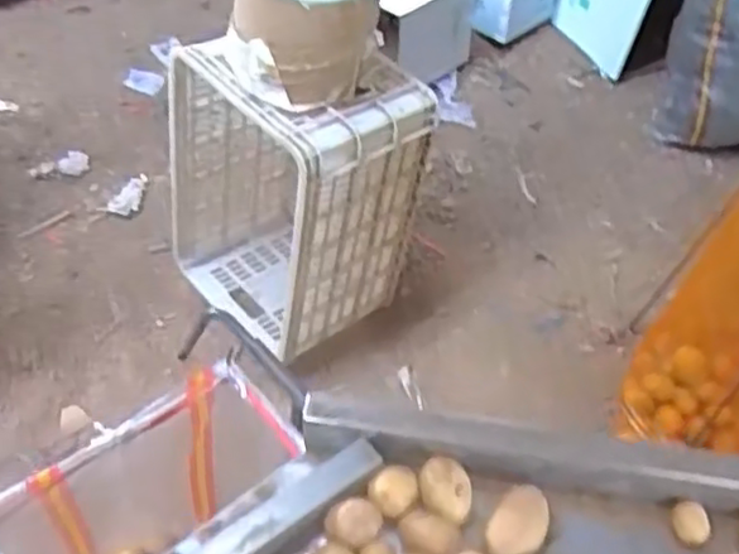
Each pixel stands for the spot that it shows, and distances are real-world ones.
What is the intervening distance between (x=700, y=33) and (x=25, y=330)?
1659 mm

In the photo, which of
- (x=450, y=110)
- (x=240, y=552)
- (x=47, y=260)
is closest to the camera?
(x=240, y=552)

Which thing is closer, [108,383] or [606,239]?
[108,383]

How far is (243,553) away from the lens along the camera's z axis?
1.849 feet

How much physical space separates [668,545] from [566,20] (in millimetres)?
1801

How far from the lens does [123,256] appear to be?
5.322ft

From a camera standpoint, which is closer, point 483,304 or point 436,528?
point 436,528

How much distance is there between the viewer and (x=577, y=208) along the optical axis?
1.851m

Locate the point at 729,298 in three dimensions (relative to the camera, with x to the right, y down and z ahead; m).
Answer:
(0.603, 0.036, 1.415)

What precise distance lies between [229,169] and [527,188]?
705 millimetres

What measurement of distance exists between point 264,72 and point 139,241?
59.5 centimetres

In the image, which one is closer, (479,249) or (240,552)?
(240,552)

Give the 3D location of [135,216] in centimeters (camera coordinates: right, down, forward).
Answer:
(-49.7, -12.8, 168.0)

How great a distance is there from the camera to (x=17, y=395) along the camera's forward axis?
1424mm

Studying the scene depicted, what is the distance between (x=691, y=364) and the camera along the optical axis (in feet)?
4.962

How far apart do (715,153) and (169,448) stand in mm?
1622

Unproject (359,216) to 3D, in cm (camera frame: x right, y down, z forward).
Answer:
(-2.0, -10.0, 134.1)

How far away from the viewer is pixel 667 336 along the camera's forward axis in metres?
1.530

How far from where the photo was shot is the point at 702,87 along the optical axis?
1.945m

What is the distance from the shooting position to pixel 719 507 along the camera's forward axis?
0.641 metres

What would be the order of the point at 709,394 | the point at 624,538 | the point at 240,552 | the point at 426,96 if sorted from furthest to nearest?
the point at 709,394 > the point at 426,96 > the point at 624,538 > the point at 240,552

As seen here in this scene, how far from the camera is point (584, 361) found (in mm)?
1619

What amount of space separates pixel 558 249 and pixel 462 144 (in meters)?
0.363
